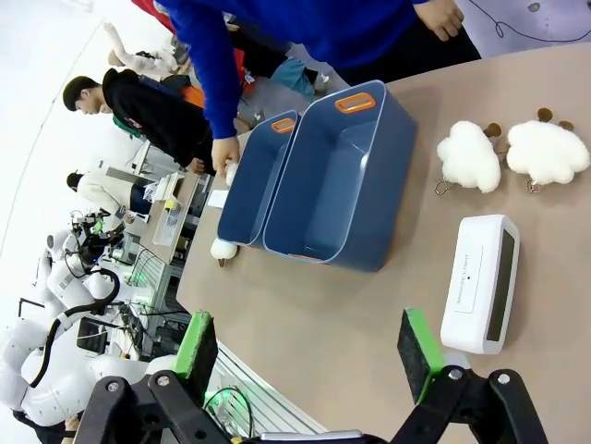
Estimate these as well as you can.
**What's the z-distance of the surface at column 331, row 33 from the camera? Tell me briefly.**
I'd say 58.3 centimeters.

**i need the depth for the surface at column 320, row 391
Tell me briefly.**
The surface at column 320, row 391 sits about 47.1 centimeters away.

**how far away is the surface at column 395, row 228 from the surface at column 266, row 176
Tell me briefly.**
Straight line: 40.4 centimeters.

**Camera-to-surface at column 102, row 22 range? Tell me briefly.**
Depth: 396.0 centimeters.

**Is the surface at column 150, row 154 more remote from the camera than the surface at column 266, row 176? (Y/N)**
Y.

